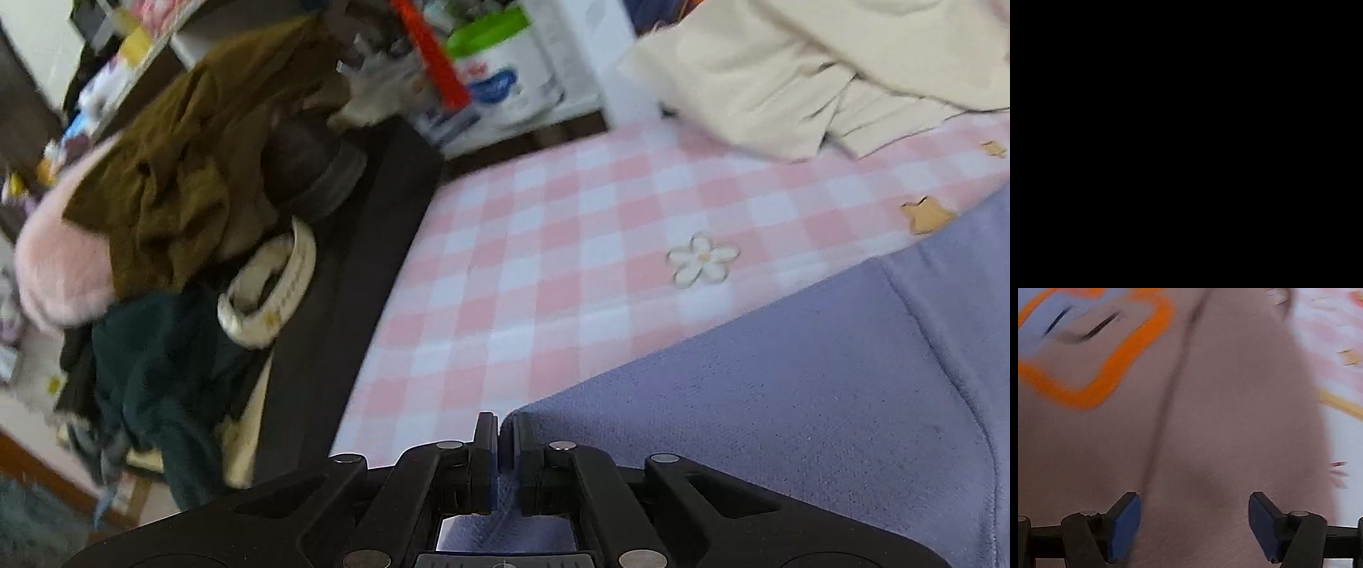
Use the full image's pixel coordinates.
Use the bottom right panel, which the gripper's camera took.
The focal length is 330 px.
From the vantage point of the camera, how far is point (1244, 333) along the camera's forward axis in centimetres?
27.3

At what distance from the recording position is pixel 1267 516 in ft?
0.339

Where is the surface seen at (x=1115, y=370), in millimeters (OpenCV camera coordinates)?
(-55, -42, 234)

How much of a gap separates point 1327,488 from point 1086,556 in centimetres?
18.6

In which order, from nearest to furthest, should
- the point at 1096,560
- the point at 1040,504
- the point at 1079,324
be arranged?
1. the point at 1096,560
2. the point at 1040,504
3. the point at 1079,324

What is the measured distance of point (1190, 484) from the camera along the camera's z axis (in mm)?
197

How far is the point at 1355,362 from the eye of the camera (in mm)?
291

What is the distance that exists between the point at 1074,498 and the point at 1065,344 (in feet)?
0.416

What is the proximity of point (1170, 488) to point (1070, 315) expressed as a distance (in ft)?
0.572

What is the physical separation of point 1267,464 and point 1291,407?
0.172ft

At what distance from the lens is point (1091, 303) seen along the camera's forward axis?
27.0cm

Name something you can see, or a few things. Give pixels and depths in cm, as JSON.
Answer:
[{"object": "sweater", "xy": [1099, 375], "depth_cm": 23.0}]

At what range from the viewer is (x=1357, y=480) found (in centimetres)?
22.1

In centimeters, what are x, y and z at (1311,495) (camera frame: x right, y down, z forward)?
(8.2, 4.6, 20.6)

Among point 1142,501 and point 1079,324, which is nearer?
point 1142,501

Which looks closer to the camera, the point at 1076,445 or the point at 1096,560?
the point at 1096,560

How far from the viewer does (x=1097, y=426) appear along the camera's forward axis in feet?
0.687

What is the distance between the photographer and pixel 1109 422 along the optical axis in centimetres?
21.2
